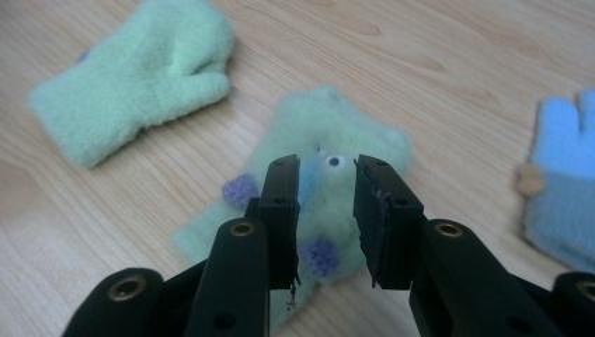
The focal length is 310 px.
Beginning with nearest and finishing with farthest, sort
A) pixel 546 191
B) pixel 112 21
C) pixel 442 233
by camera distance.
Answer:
pixel 442 233, pixel 546 191, pixel 112 21

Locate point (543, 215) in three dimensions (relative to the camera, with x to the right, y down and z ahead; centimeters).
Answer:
(11.5, 2.2, 14.1)

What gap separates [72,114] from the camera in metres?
0.149

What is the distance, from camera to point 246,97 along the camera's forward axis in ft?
0.595

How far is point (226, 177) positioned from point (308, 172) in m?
0.057

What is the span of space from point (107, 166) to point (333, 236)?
12.4cm

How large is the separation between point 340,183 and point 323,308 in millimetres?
58

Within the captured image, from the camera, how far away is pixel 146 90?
6.16 inches

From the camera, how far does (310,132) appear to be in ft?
0.419

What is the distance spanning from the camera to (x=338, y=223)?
108mm

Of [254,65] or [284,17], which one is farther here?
[284,17]

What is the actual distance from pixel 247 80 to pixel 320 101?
65 millimetres

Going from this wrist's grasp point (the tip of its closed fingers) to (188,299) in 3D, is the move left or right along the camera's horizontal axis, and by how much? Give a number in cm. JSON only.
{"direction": "left", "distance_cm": 3.1}

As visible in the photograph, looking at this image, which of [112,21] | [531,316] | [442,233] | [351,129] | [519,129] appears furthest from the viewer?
[112,21]

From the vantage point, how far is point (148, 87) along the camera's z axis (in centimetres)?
15.7

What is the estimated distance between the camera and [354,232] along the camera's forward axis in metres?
0.109

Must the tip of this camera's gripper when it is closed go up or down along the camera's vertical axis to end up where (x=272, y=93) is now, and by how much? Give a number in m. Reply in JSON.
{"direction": "up", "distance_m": 0.051}

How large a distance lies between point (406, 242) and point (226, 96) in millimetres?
142

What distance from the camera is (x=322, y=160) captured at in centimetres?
11.9

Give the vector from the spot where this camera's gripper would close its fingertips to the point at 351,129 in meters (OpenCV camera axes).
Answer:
(0.014, -0.022, 0.014)

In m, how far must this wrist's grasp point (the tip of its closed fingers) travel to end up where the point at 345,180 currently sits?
0.010

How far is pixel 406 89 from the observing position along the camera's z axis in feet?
0.624

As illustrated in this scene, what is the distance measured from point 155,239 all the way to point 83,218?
3.7cm

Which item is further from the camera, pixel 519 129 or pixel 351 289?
pixel 519 129

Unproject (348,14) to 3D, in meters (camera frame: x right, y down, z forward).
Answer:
(0.037, -0.111, 0.220)

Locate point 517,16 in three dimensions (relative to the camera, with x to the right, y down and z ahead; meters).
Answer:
(0.166, -0.115, 0.229)

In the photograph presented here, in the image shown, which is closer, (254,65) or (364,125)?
(364,125)
